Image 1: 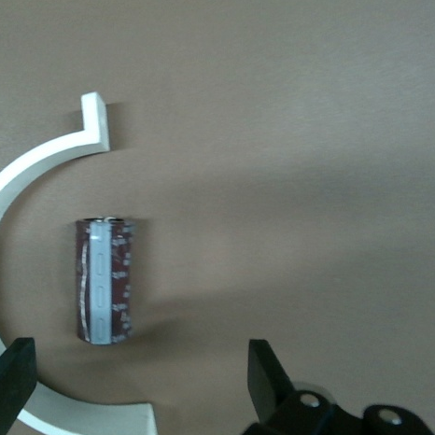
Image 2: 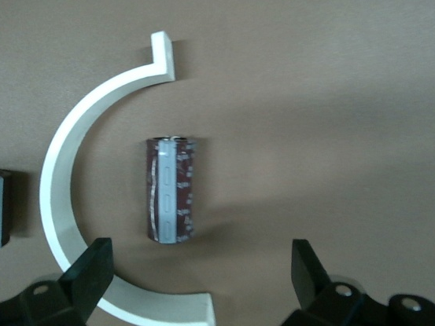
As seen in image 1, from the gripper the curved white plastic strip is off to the left.
